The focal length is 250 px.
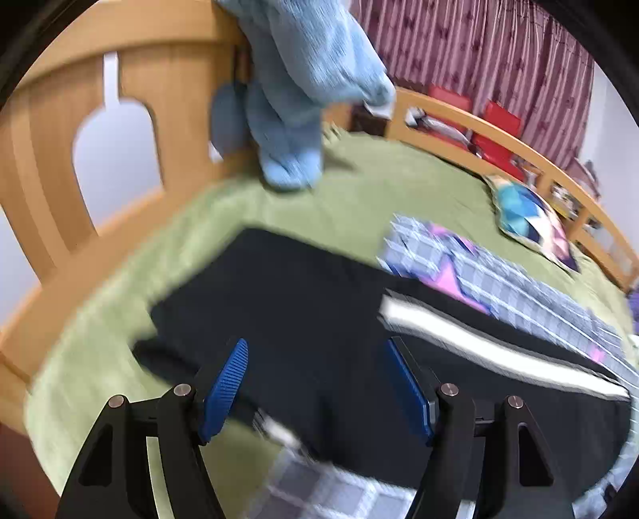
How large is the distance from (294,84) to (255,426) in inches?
19.57

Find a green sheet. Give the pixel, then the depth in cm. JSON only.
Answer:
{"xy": [359, 191], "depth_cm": 51.7}

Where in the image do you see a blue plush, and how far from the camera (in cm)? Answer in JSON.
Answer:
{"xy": [303, 80], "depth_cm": 30.0}

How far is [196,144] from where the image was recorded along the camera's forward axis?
13.69 inches

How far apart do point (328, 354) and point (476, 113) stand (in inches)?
87.49

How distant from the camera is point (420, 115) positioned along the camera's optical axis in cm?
144.6

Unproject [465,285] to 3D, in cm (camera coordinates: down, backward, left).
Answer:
(1.3, -34.1, -23.8)

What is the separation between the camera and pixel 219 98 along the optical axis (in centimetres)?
33.9

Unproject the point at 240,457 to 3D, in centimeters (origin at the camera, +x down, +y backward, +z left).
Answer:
(15.4, -16.0, 6.5)

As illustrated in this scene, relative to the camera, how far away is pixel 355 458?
0.539 feet

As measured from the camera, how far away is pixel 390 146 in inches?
30.55

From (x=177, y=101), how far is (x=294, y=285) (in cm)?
34.4

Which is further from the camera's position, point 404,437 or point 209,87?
point 209,87

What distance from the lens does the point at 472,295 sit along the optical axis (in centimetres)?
33.2

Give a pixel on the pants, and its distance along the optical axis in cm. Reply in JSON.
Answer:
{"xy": [288, 303], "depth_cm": 27.5}

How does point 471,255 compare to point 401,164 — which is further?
point 401,164

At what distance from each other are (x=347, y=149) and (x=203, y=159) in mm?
504

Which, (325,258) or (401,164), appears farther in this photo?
(401,164)

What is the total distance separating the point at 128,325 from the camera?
0.708 feet

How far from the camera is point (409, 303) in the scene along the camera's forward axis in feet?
0.953
